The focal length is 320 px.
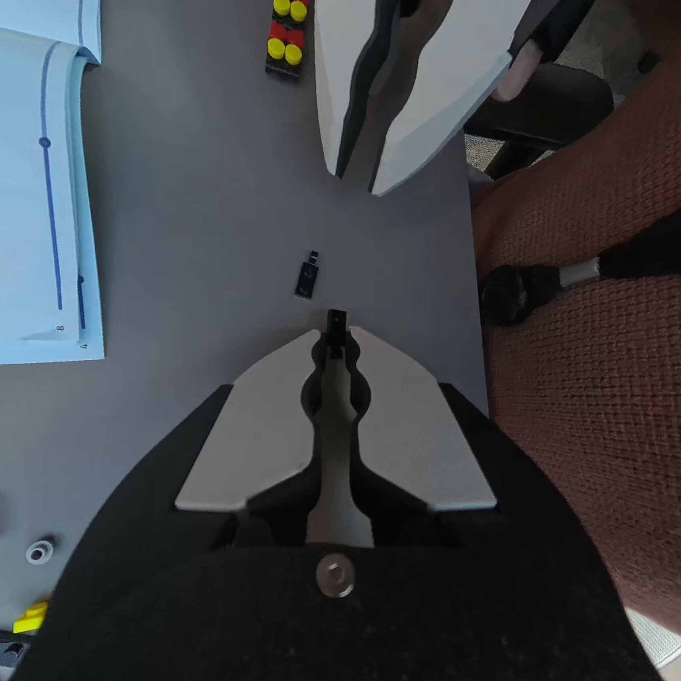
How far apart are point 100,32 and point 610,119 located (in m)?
0.252

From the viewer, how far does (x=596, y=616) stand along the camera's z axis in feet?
0.154

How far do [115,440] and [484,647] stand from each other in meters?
0.137

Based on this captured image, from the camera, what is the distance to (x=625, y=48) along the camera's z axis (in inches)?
55.97

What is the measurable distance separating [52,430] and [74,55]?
0.453 ft

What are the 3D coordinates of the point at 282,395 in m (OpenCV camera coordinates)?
(-0.016, 0.015, 0.089)

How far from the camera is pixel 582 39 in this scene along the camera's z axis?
1360 millimetres

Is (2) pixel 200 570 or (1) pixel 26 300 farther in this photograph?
(1) pixel 26 300

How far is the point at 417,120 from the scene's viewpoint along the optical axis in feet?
0.367

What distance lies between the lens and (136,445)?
0.126 meters

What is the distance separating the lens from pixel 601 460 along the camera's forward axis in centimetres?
13.1

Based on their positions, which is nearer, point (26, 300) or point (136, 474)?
point (136, 474)

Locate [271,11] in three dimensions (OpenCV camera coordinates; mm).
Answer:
(-35, -165, 169)

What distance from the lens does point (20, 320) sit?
0.116 metres

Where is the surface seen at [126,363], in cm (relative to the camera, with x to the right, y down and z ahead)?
(-8.7, 0.9, 12.9)

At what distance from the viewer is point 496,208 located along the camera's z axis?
21.3 centimetres

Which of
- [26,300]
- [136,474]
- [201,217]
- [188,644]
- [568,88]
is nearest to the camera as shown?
[188,644]

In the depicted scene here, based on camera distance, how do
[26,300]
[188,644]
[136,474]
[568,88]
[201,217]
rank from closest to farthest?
1. [188,644]
2. [136,474]
3. [26,300]
4. [201,217]
5. [568,88]

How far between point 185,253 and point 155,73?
8.3 cm

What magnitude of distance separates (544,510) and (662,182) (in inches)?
6.03

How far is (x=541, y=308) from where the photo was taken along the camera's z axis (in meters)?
0.157

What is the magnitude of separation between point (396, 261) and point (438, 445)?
0.384ft

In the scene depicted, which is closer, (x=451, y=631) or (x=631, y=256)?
(x=451, y=631)
